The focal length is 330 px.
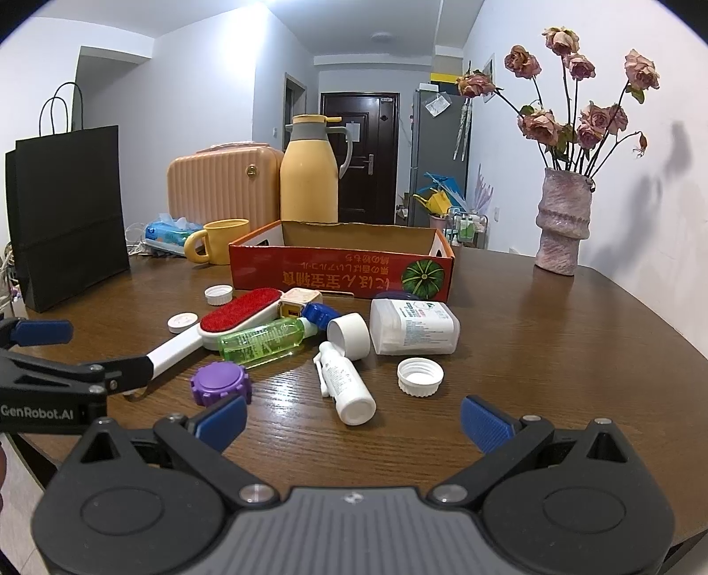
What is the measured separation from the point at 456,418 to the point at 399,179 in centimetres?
473.8

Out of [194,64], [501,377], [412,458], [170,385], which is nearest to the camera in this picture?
[412,458]

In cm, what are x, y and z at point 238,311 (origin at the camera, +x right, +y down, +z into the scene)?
(-13.0, -0.9, 35.3)

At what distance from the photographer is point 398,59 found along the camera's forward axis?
3520mm

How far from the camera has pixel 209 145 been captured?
2.615 m

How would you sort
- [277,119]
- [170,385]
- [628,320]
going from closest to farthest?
[170,385], [628,320], [277,119]

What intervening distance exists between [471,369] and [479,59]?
9.815 ft

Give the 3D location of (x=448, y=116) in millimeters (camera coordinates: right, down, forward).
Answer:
(900, -1951, 2651)

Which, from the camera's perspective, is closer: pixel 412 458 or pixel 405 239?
pixel 412 458

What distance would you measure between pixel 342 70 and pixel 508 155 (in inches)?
144.16

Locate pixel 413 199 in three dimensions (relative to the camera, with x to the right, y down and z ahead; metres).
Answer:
(0.591, -1.210, 3.146)

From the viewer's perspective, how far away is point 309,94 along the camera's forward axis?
12.484ft

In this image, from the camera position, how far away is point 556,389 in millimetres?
280

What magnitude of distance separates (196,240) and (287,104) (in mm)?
3828

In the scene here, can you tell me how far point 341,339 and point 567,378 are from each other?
246 mm

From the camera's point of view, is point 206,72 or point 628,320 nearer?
point 628,320

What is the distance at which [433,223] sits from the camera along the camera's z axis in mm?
2883

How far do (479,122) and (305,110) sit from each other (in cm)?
257.7

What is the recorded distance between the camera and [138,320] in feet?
1.268

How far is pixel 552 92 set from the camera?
3.044 ft

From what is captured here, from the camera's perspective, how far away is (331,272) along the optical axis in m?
0.455

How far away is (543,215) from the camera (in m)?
0.644

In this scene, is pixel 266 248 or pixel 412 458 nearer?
pixel 412 458
